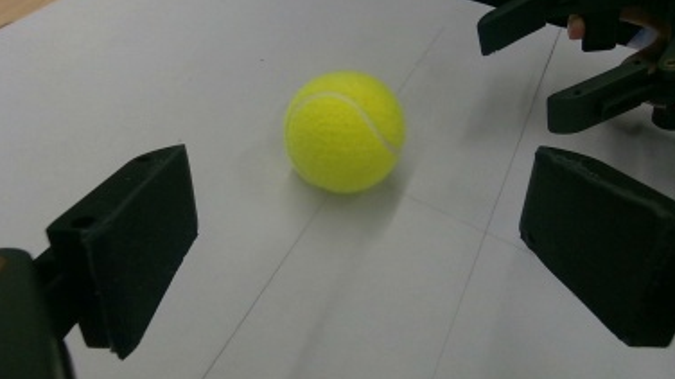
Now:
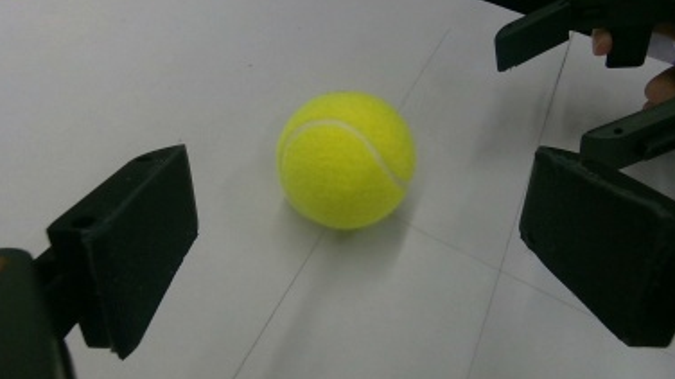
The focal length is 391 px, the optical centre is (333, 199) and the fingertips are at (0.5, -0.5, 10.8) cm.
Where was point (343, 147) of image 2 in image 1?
[339, 114]
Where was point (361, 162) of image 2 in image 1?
[355, 126]
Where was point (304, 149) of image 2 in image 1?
[306, 117]
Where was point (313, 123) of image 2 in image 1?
[313, 95]
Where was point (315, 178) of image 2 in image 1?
[315, 142]
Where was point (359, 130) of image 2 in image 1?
[353, 99]
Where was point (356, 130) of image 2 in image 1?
[350, 99]
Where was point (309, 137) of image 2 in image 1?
[310, 107]
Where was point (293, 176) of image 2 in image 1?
[297, 142]
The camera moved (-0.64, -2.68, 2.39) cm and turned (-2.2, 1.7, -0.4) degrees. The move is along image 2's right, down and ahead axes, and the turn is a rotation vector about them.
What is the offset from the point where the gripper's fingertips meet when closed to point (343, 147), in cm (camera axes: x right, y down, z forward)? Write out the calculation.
In image 1: (339, 114)
Lens distortion: small
Without the rotation = (339, 114) rotated by (2.2, -1.7, 0.4) degrees = (328, 98)
Disparity in y = 98 - 147 = -49 px
Pixels from centre = 98 - 199 = -101 px
Depth = (focal length * move down - pixels from centre * move ahead) / disparity = (391 * (-2.68) - (-101) * 2.39) / (-49) = (-1047.88 - (-241.39)) / (-49) = -806.49 / (-49) = 16.5 cm
Right of the camera = (x - centre x) * depth / focal length = (343 - 333) * 16.5 / 391 = 0.4 cm
Down from the camera = (y - centre y) * depth / focal length = (147 - 199) * 16.5 / 391 = -2.2 cm
Offset = (right, down, depth) - fingertips = (0.4, -2.2, 16.5) - (0.5, -0.5, 10.8) = (-0.1, -1.7, 5.7) cm
If I closed now, would that point be between the fingertips? no
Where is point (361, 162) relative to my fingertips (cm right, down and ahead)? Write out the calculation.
In image 1: (355, 126)
Lens distortion: small
Without the rotation = (355, 126) rotated by (2.2, -1.7, 0.4) degrees = (344, 111)
Disparity in y = 111 - 162 = -51 px
Pixels from centre = 111 - 199 = -88 px
Depth = (focal length * move down - pixels from centre * move ahead) / disparity = (391 * (-2.68) - (-88) * 2.39) / (-51) = (-1047.88 - (-210.32)) / (-51) = -837.56 / (-51) = 16.4 cm
Right of the camera = (x - centre x) * depth / focal length = (361 - 333) * 16.4 / 391 = 1.2 cm
Down from the camera = (y - centre y) * depth / focal length = (162 - 199) * 16.4 / 391 = -1.6 cm
Offset = (right, down, depth) - fingertips = (1.2, -1.6, 16.4) - (0.5, -0.5, 10.8) = (0.7, -1.1, 5.6) cm
If I closed now, would that point be between the fingertips? no
